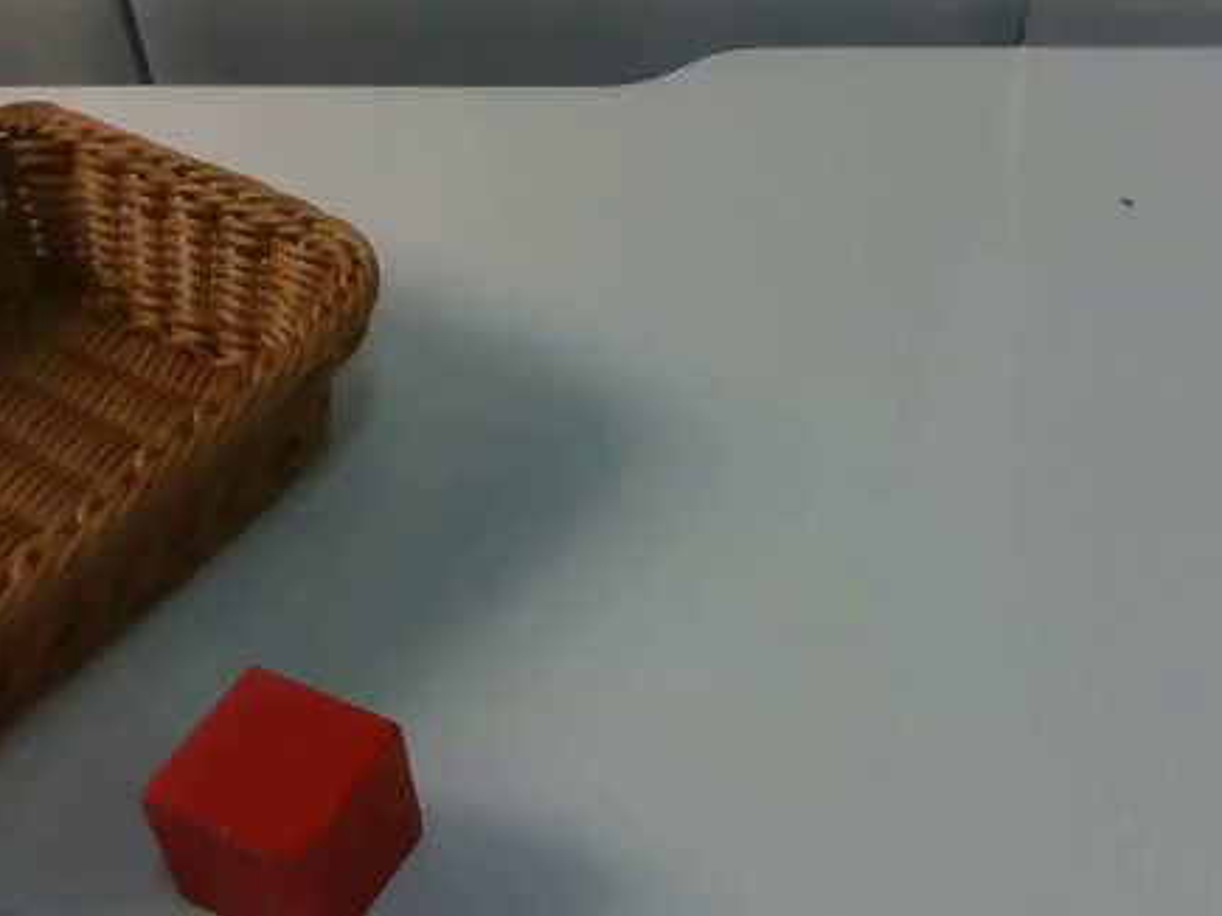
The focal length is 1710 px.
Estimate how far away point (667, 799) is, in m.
0.501
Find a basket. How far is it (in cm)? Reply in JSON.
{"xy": [91, 139], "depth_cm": 60.8}
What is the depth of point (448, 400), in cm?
61.9
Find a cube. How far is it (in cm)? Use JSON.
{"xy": [287, 810], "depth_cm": 43.6}
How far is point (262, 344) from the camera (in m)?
0.612
